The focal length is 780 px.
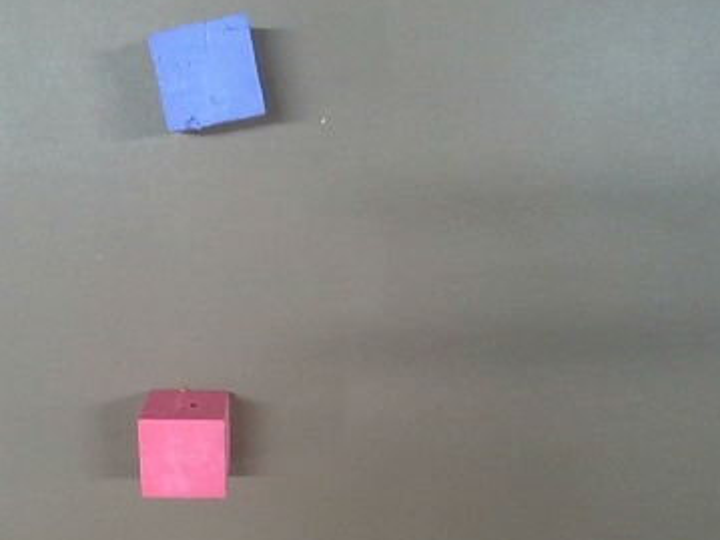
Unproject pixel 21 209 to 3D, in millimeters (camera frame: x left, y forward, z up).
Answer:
(240, 531, 43)

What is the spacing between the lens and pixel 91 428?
1.851 feet

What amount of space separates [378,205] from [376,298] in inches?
2.61

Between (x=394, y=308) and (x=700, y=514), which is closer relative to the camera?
(x=394, y=308)

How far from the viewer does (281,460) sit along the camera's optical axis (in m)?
0.59

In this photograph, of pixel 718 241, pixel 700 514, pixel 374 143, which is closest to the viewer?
pixel 374 143

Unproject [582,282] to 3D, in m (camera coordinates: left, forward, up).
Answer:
(-0.159, 0.591, -0.011)

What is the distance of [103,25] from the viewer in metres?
0.52

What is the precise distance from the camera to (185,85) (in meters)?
0.48

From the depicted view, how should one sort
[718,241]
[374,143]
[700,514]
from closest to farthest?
[374,143], [718,241], [700,514]

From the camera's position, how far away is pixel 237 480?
0.59 meters

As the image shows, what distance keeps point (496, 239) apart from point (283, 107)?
0.18 metres

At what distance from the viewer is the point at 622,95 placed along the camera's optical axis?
22.46 inches

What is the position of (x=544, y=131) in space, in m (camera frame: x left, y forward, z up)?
(-0.125, 0.568, 0.093)

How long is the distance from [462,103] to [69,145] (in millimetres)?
272

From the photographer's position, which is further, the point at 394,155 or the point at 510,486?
the point at 510,486

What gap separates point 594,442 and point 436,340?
0.15 meters

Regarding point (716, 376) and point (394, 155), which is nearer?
point (394, 155)

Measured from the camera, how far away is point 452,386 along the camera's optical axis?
0.59m

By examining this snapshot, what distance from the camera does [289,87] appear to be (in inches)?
21.30

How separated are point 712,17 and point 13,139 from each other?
1.573 ft

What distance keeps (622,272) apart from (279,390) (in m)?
0.26

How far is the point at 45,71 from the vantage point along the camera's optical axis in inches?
20.41
